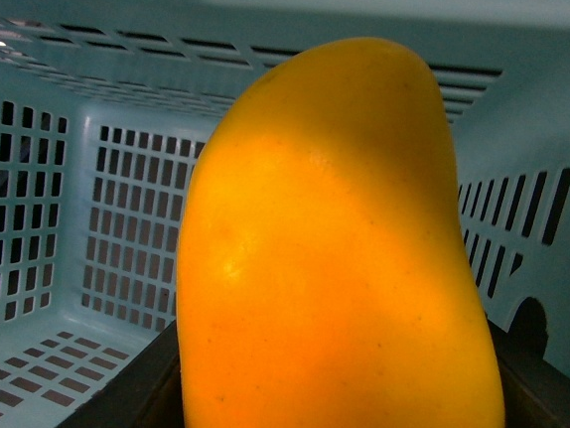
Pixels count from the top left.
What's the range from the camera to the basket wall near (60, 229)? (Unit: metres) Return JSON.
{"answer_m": 0.357}
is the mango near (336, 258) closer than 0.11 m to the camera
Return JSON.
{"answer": true}
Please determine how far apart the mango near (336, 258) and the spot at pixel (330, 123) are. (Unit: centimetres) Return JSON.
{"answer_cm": 2.2}
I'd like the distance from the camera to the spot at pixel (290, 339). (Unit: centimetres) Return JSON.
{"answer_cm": 6.2}
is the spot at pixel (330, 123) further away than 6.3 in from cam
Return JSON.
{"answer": false}
